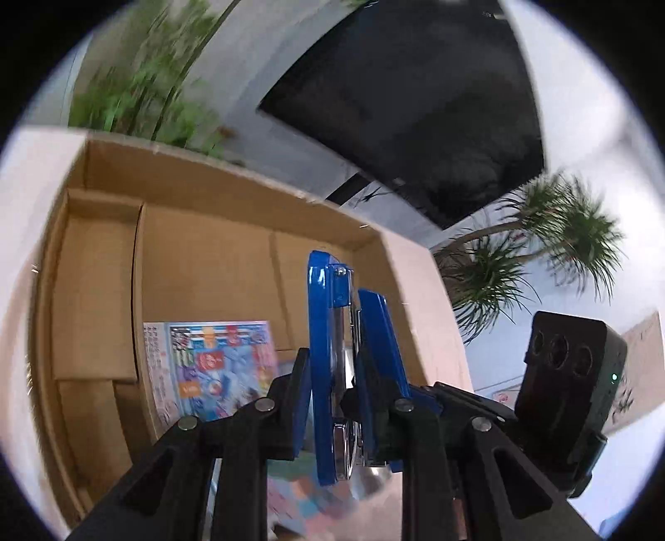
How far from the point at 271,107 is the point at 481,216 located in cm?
116.7

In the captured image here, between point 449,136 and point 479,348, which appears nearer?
point 449,136

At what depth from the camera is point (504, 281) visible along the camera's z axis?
112.3 centimetres

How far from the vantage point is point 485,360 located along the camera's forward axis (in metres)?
1.384

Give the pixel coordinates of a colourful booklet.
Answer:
(212, 366)

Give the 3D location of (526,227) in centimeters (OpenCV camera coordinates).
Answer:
(95.0, -26.7, 97.0)

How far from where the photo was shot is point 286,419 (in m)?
0.073

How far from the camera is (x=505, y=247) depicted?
1119 millimetres

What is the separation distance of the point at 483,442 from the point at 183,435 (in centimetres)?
8.7

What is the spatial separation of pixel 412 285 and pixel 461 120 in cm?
54.0

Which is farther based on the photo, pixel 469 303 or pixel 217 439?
pixel 469 303

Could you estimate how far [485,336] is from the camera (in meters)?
1.379

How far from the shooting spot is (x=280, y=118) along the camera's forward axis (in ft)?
1.801

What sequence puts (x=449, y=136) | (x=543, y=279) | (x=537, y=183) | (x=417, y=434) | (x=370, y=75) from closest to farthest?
(x=417, y=434)
(x=370, y=75)
(x=449, y=136)
(x=537, y=183)
(x=543, y=279)

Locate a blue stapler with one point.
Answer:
(333, 366)

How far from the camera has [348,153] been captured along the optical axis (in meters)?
0.694

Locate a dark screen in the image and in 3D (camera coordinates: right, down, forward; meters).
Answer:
(416,104), at (0.230, -0.484, 0.551)

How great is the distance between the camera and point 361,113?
0.572 metres

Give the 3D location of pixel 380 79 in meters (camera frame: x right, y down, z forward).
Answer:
(0.120, -0.498, 0.478)

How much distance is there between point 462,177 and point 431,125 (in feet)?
1.002

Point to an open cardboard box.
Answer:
[208,250]
